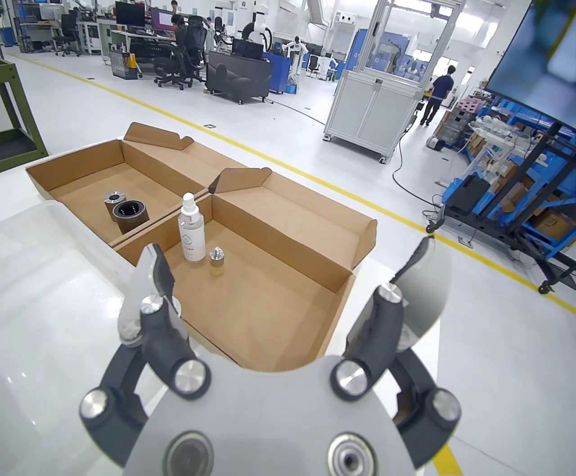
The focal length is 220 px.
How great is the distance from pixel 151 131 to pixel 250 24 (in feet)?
10.608

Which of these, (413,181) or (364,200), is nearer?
(364,200)

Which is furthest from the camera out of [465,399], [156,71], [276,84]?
[276,84]

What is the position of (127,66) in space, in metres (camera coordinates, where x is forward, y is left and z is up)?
(3.106, 2.380, 2.497)

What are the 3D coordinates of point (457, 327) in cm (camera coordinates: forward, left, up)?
(104.0, -90.8, -51.2)

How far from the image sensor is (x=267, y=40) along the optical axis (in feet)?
10.954

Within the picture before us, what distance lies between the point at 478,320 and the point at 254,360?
140.8 centimetres

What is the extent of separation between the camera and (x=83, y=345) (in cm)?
27.1

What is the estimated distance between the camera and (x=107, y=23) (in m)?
3.083

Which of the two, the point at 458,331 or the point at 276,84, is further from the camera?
the point at 276,84

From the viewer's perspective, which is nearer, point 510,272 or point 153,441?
point 153,441

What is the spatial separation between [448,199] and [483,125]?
729 mm

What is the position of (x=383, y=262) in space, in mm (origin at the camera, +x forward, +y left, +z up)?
(1305, -623, -207)

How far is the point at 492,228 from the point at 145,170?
221.0 centimetres

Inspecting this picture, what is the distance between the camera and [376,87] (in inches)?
82.28

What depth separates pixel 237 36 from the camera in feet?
10.364

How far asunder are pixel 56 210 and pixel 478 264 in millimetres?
2109

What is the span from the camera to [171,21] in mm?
3252

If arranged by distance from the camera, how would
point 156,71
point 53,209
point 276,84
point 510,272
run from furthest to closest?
1. point 276,84
2. point 156,71
3. point 510,272
4. point 53,209

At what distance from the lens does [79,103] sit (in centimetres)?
218.3

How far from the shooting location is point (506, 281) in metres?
1.371

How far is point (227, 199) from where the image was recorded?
44.7 cm

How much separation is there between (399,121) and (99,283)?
104.39 inches
